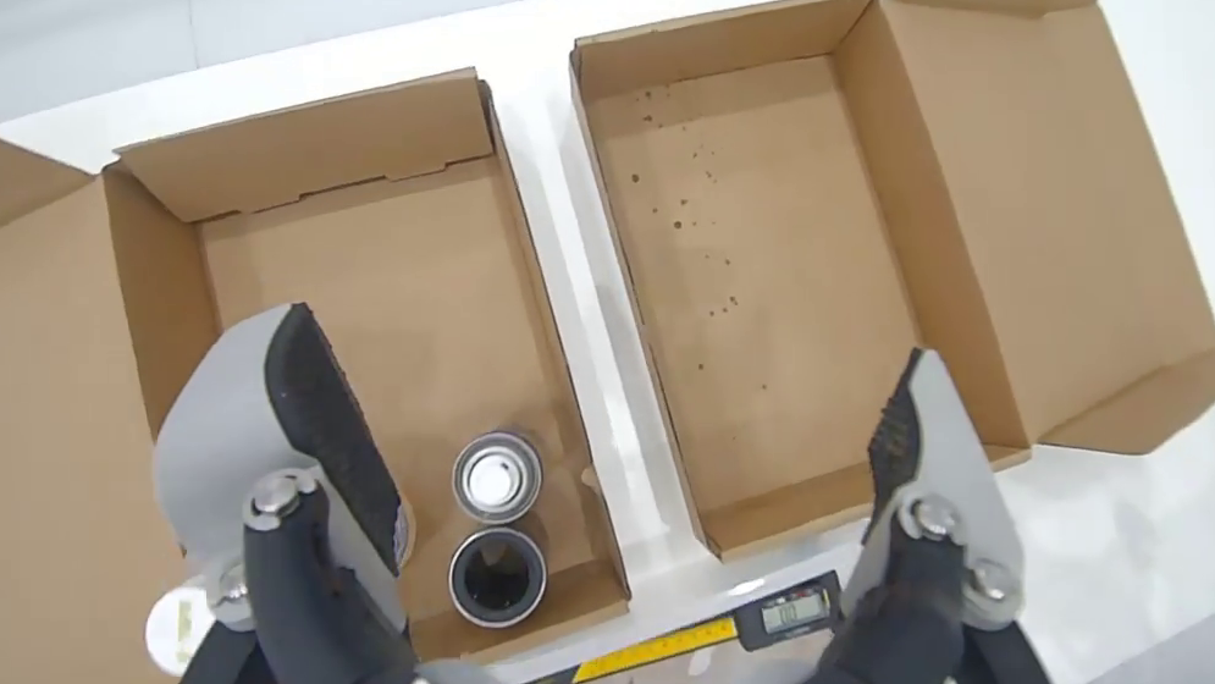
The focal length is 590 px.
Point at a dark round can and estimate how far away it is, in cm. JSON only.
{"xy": [498, 568], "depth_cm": 31.6}
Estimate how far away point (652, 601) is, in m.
0.38
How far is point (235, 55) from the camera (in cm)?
115.3
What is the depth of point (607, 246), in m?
0.41
